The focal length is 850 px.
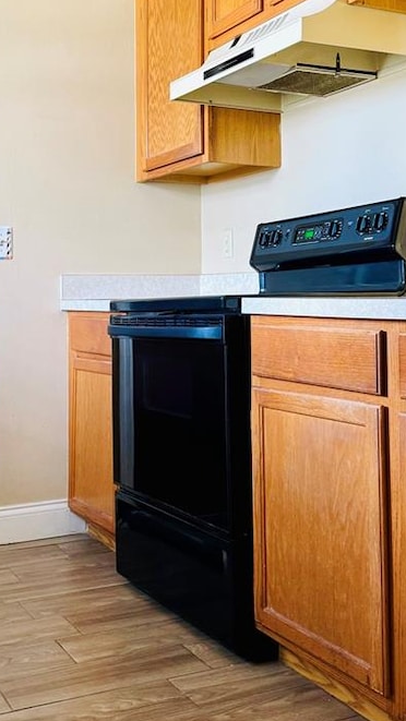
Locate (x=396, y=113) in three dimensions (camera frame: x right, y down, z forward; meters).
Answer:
(0.58, -0.74, 2.52)

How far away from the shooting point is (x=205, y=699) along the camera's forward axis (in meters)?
1.96

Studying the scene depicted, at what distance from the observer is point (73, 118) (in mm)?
3305

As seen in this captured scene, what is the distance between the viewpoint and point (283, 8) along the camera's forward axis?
249cm

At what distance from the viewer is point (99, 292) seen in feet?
11.2

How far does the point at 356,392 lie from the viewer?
5.74 feet

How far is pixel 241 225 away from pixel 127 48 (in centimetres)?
88

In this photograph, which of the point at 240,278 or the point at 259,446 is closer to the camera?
the point at 259,446

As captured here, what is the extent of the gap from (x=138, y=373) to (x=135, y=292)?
93 cm

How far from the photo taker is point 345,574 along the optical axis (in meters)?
1.80

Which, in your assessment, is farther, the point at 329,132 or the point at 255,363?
the point at 329,132

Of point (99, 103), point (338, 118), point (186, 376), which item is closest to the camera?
point (186, 376)

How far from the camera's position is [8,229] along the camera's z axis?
10.4 feet

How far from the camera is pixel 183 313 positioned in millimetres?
2293

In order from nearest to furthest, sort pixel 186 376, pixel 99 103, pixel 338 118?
1. pixel 186 376
2. pixel 338 118
3. pixel 99 103

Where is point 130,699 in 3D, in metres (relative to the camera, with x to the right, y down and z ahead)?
(-0.16, 0.74, 1.96)

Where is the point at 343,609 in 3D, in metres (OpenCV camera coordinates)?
(0.28, 0.50, 1.81)

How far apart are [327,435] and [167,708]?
69 centimetres

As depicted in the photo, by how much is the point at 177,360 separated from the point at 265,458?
1.44 feet

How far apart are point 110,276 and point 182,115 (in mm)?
716

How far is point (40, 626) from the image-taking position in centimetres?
239

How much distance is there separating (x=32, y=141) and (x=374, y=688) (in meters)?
2.32

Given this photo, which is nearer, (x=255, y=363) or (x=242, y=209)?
(x=255, y=363)
